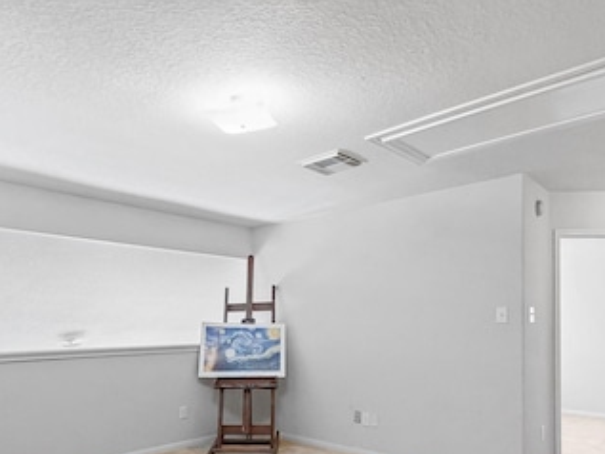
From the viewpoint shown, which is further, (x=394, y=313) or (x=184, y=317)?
(x=184, y=317)

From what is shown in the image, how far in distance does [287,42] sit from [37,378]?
3.26 meters

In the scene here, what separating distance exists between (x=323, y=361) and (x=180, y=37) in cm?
353

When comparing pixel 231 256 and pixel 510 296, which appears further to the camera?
pixel 231 256

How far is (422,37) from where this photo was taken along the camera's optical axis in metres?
2.11

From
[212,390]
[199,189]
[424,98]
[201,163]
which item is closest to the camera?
[424,98]

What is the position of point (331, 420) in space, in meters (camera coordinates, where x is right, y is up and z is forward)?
(0.28, -1.90, 4.69)

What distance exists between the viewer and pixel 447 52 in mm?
2221

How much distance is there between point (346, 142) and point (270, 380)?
2.60 m

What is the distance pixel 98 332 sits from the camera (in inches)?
180

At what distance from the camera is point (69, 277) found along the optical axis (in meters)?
4.44

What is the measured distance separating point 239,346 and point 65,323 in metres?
1.62

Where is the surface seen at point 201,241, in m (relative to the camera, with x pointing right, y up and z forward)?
(-1.06, -0.19, 5.31)

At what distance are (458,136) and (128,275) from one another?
10.8 feet

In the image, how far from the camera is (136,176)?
389 cm

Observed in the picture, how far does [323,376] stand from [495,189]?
2302 mm

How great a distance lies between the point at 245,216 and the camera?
5.29m

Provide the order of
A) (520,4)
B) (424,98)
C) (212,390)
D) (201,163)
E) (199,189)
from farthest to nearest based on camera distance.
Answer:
1. (212,390)
2. (199,189)
3. (201,163)
4. (424,98)
5. (520,4)

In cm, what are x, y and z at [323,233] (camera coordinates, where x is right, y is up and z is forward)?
(20, -11, 515)

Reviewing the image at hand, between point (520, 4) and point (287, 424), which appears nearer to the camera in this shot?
point (520, 4)

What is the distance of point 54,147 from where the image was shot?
129 inches

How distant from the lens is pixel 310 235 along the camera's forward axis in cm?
527

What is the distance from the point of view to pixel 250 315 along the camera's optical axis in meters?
5.21
